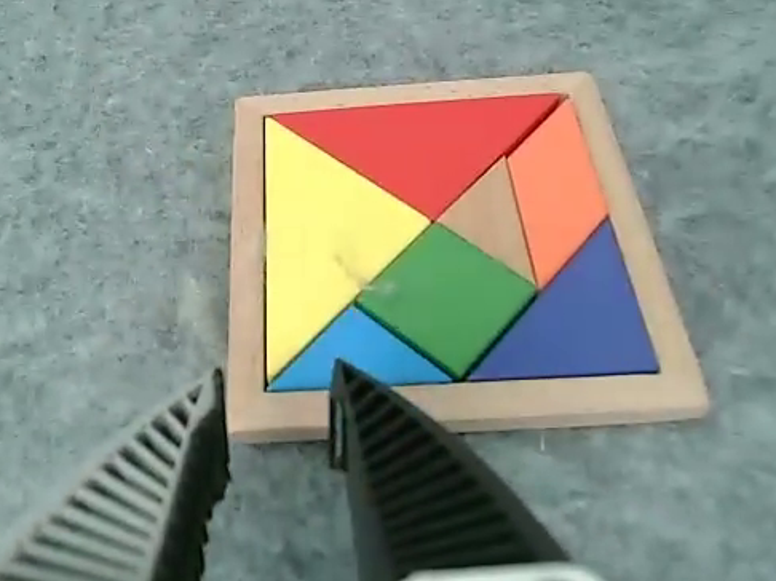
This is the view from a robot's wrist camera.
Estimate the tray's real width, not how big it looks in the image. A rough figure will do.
Roughly 0.12 m
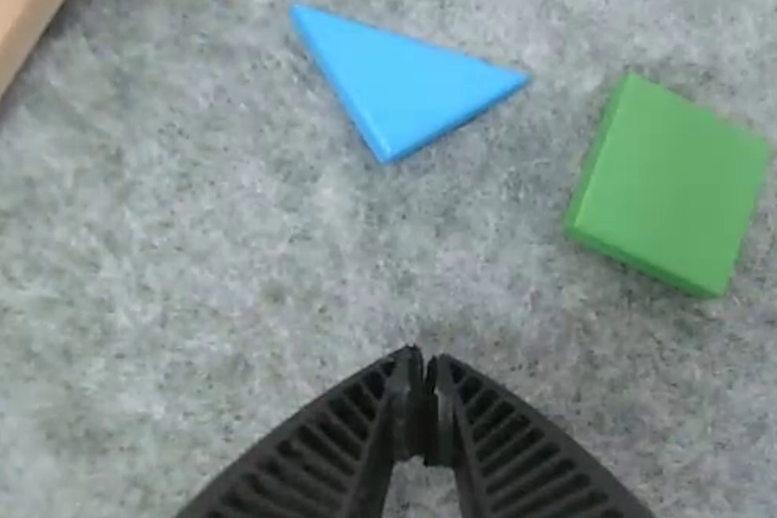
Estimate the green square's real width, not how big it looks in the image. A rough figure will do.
Roughly 0.04 m
